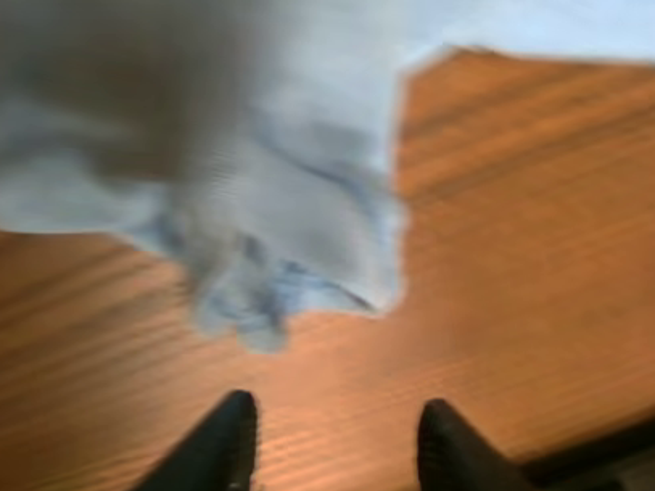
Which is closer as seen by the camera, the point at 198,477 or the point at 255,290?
the point at 198,477

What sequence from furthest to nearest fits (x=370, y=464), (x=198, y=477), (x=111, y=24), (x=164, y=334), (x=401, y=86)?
(x=370, y=464) > (x=164, y=334) > (x=401, y=86) > (x=111, y=24) > (x=198, y=477)

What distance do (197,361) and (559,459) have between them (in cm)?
19.8

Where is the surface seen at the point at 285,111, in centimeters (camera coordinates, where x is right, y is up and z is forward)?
(-1.0, 3.4, 13.1)

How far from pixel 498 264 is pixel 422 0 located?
3.82 inches

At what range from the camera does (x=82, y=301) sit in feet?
0.490

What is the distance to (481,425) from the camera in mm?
231

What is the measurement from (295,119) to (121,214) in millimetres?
50

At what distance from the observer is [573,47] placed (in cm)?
14.1

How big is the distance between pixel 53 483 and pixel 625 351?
0.775 ft

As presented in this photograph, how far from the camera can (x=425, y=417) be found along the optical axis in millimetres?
88

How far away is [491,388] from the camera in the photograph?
0.721 feet

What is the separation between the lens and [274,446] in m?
0.201

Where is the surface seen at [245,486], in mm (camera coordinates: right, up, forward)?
(-13, -39, 87)

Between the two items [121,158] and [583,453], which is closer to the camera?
[121,158]

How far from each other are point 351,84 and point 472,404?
15.1cm

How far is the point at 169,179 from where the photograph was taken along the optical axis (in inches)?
5.13

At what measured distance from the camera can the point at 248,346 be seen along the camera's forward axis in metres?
0.173

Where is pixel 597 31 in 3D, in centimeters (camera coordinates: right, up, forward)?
(7.4, 5.9, 13.9)

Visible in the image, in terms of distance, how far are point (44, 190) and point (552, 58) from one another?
0.142 m

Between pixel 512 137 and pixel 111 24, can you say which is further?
pixel 512 137

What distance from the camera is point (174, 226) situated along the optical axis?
13.9cm

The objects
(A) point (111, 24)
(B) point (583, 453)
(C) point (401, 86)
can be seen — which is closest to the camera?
(A) point (111, 24)
